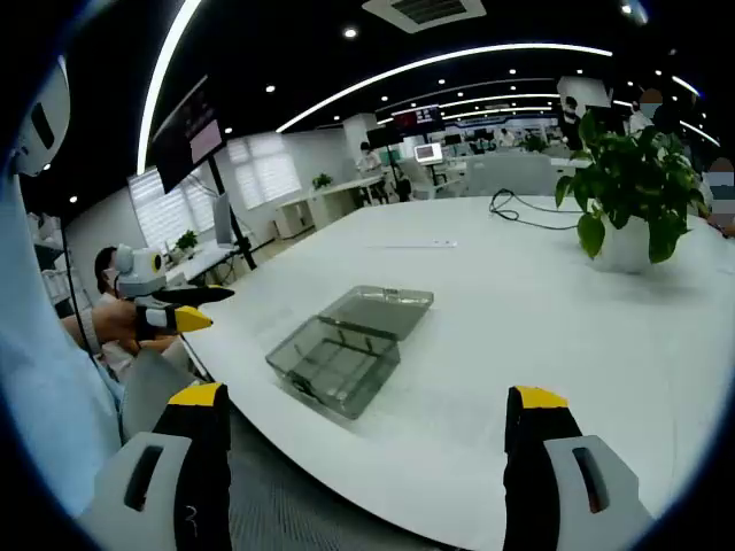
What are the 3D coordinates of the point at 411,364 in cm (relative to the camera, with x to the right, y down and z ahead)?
(4.8, 9.3, 25.6)

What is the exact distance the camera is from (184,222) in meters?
2.827

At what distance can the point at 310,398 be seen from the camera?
0.237 m

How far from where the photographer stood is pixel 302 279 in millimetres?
449

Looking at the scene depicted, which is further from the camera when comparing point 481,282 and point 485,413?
point 481,282

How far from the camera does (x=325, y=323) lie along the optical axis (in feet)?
1.022

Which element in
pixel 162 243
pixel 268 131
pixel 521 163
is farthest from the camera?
pixel 268 131

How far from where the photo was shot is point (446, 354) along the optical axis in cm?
25.7

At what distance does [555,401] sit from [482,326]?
0.220 m

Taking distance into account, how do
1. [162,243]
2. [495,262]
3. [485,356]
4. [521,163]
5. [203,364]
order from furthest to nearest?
1. [162,243]
2. [521,163]
3. [495,262]
4. [203,364]
5. [485,356]

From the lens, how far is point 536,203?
0.581 metres

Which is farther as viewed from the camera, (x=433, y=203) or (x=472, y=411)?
(x=433, y=203)

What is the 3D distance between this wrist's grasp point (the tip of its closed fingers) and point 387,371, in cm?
12.3

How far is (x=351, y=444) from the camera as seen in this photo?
0.188 meters

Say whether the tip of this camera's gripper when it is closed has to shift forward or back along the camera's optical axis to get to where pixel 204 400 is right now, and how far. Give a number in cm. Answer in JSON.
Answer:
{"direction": "back", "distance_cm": 5.7}

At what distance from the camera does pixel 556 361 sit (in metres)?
0.204

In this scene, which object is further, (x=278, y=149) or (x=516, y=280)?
(x=278, y=149)

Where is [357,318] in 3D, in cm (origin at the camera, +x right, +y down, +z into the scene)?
(-1.5, 5.2, 33.1)

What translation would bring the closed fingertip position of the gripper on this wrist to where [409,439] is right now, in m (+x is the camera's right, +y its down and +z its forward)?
(0.033, 0.082, 0.059)

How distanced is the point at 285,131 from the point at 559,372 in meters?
5.191

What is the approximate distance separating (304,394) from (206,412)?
0.636ft

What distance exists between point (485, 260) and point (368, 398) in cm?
30.9

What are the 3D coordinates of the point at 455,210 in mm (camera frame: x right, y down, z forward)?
(233, -187, 604)

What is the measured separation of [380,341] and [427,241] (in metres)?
0.289

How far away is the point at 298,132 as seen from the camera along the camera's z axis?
3.980 meters

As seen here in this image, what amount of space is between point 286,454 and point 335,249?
42.1 cm

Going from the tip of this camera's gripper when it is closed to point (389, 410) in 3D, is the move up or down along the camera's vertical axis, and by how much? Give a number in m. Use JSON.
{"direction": "down", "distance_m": 0.066}
